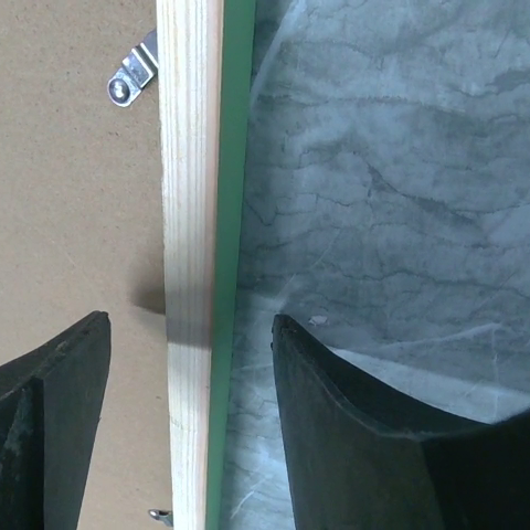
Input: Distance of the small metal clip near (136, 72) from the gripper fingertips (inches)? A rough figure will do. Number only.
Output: 3
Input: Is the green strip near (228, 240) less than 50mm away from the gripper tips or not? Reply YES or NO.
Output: YES
